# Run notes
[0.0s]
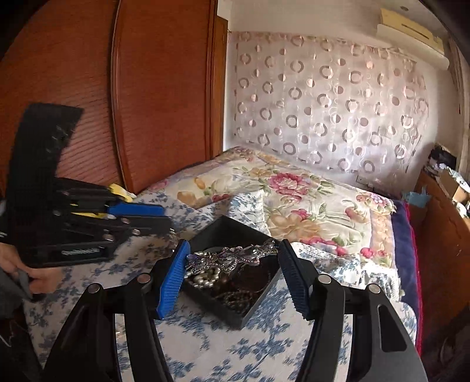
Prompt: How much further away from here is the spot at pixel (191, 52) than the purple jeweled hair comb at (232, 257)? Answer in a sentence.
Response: Relative to the camera, the spot at pixel (191, 52) is deeper than the purple jeweled hair comb at (232, 257) by 29.3 inches.

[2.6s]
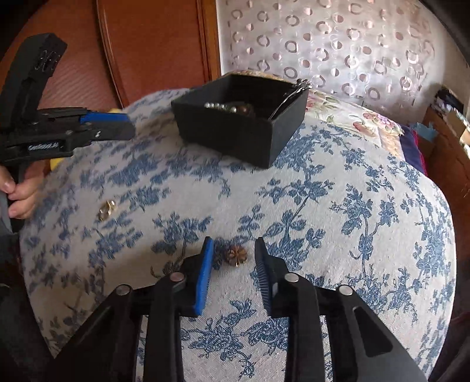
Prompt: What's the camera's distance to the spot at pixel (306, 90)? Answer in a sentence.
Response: The z-distance from the camera to the spot at pixel (306, 90) is 7.3 inches.

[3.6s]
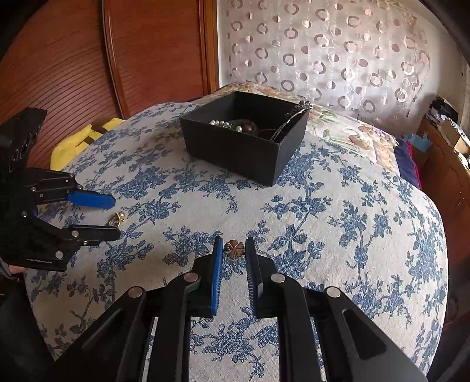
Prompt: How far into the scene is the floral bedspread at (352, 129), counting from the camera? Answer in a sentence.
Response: The z-distance from the camera to the floral bedspread at (352, 129) is 35.0 inches.

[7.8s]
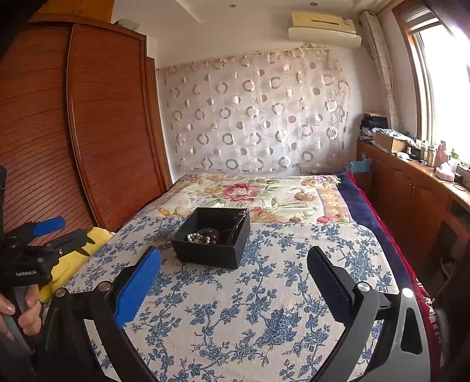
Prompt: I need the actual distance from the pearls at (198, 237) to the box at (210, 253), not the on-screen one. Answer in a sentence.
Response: A straight line from the pearls at (198, 237) to the box at (210, 253) would be 2.9 inches long.

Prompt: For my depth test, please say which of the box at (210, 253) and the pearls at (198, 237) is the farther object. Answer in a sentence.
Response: Between the box at (210, 253) and the pearls at (198, 237), the one lying at greater depth is the pearls.

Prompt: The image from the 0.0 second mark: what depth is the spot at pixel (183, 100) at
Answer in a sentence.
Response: Looking through the camera, the spot at pixel (183, 100) is about 39.4 inches away.

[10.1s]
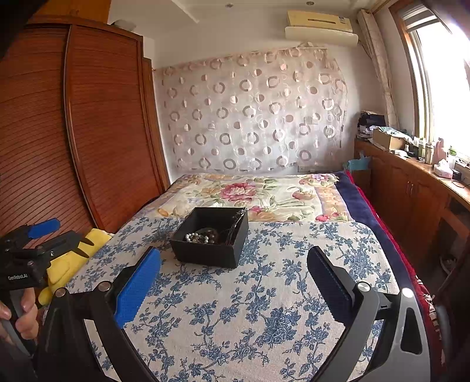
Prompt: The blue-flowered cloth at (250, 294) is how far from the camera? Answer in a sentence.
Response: The camera sees the blue-flowered cloth at (250, 294) at a depth of 10.2 inches.

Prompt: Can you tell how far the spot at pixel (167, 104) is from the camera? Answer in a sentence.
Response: From the viewpoint of this photo, the spot at pixel (167, 104) is 80.2 inches away.

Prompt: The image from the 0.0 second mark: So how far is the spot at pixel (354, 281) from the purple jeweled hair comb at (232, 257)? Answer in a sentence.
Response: Measured in 3D, the distance from the spot at pixel (354, 281) to the purple jeweled hair comb at (232, 257) is 22.9 inches.

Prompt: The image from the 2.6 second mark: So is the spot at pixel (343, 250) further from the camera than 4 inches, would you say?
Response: yes

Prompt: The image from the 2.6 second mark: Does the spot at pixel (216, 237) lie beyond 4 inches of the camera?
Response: yes

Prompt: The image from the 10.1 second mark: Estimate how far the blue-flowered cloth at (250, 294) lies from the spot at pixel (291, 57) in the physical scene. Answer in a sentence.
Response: Measured point to point, the spot at pixel (291, 57) and the blue-flowered cloth at (250, 294) are 88.7 inches apart.

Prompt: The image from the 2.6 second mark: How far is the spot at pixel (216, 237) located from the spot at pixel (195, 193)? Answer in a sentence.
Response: The actual distance between the spot at pixel (216, 237) and the spot at pixel (195, 193) is close to 2.0 inches.

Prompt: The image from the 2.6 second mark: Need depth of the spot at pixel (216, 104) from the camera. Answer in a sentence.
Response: Measured from the camera, the spot at pixel (216, 104) is 9.1 inches away.

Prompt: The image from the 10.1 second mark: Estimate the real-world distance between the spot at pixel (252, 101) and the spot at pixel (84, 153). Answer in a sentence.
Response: Between the spot at pixel (252, 101) and the spot at pixel (84, 153), the distance is 69.6 inches.

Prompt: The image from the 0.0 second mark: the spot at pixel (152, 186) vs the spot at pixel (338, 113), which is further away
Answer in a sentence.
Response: Checking the spot at pixel (152, 186) against the spot at pixel (338, 113), the farther from the camera turns out to be the spot at pixel (338, 113).

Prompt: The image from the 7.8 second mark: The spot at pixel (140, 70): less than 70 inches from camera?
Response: yes

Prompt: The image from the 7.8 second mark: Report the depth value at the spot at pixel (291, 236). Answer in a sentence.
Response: The z-distance from the camera to the spot at pixel (291, 236) is 14.8 inches.

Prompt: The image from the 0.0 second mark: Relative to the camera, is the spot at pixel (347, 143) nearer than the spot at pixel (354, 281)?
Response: no

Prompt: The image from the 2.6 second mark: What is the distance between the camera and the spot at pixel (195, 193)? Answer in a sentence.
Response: The depth of the spot at pixel (195, 193) is 6.6 inches.

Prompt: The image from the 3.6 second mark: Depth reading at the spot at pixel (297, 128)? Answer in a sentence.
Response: The photo places the spot at pixel (297, 128) at a depth of 7.6 inches.

